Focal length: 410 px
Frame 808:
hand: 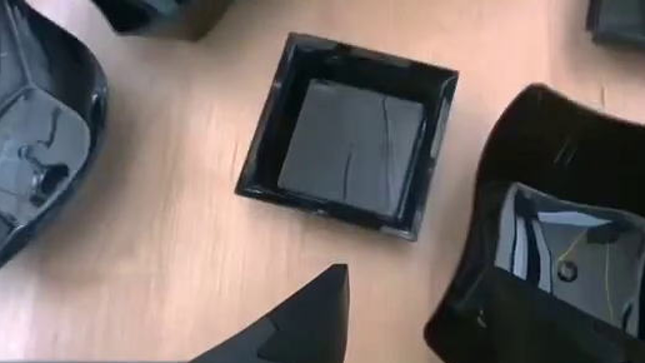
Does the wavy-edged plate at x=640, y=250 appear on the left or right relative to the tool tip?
right

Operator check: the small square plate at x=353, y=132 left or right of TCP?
left

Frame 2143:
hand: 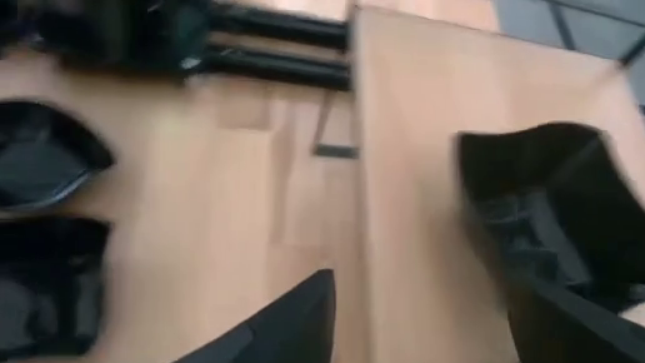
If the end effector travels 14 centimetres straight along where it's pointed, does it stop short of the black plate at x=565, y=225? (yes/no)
No

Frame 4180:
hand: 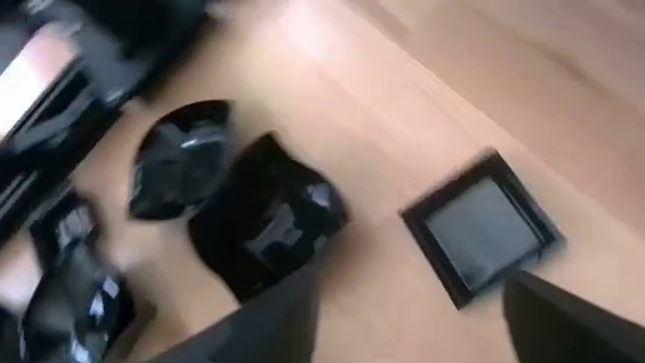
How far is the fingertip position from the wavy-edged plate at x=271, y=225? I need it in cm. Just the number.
16.5

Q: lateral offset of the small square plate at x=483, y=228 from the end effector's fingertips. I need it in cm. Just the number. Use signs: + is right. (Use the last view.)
4.7

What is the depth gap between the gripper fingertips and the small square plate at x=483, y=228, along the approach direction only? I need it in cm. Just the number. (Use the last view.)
11.2

